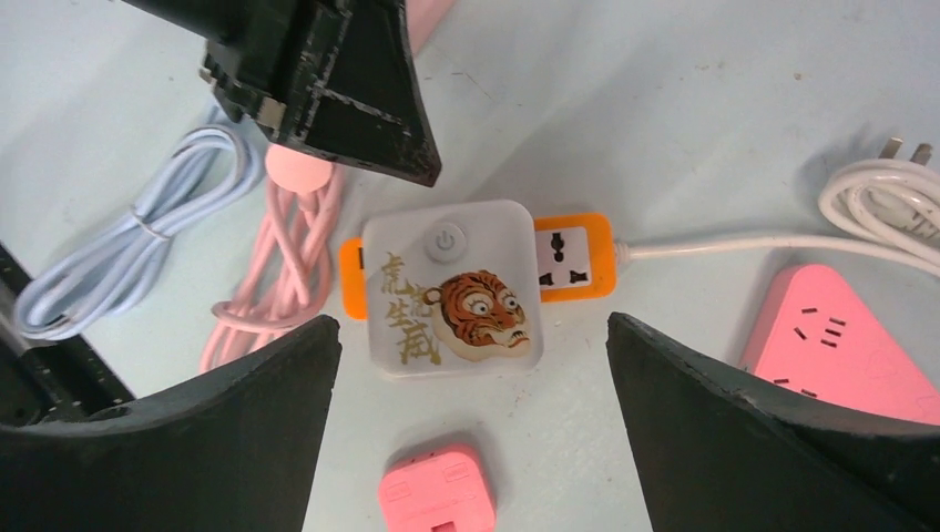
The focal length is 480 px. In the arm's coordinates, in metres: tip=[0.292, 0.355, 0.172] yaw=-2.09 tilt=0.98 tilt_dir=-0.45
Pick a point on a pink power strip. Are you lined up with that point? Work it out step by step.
Pink power strip: at (824, 351)
Where the gripper would land if it went straight down: (472, 322)
Offset right in the image ≈ 0.179 m
Offset up in the image ≈ -0.017 m
Image right, in the arm's axes = (cos(yaw), sin(yaw)) = (cos(-2.09), sin(-2.09)) = (-0.496, -0.868)
Image up, in the arm's axes = (-sin(yaw), cos(yaw)) = (0.868, -0.496)
Move = offset right * image right + offset up * image up = 0.179 * (-0.496, -0.868) + (-0.017) * (0.868, -0.496) = (-0.104, -0.147) m
Target = tip + move = (0.292, 0.355) + (-0.104, -0.147) = (0.188, 0.208) m
Length of the move = sqrt((-0.104)^2 + (-0.147)^2) = 0.180 m
Lined up (within 0.02 m)? 0.180 >= 0.02, so no
